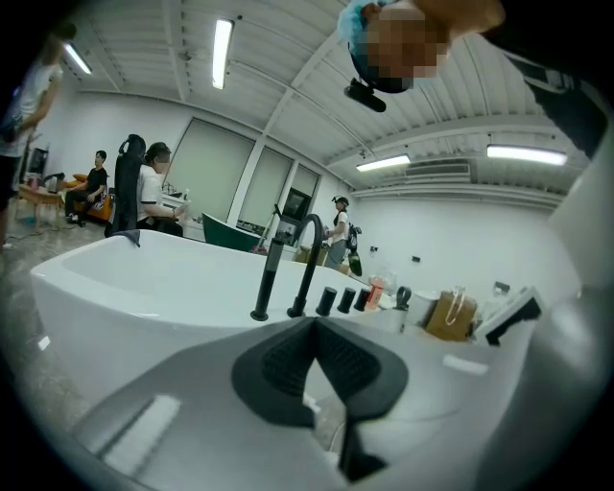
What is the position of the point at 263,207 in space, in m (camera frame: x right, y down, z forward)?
(-1.043, -0.845, 3.089)

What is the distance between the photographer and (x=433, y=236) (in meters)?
2.378

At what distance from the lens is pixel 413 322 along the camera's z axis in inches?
68.99

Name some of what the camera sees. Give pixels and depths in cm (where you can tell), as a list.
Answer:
- black tap [309,271]: 36.2 cm
- tub wall [133,297]

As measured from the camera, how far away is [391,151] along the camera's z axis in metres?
2.224

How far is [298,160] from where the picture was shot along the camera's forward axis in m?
3.177

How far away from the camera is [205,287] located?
335 millimetres

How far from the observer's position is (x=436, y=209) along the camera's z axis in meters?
2.369

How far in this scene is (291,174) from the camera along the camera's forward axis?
10.314ft

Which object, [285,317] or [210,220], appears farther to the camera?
[210,220]

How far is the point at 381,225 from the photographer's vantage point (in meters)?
3.418

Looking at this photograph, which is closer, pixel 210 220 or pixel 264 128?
pixel 210 220

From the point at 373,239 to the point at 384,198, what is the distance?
111.5 cm

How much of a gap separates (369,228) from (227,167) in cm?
367.9

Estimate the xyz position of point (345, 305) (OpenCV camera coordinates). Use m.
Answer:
(0.121, 0.204, 0.461)

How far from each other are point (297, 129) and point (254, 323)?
3301 millimetres

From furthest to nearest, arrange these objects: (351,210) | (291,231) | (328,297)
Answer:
(351,210), (291,231), (328,297)

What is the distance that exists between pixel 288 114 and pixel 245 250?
2.586 meters
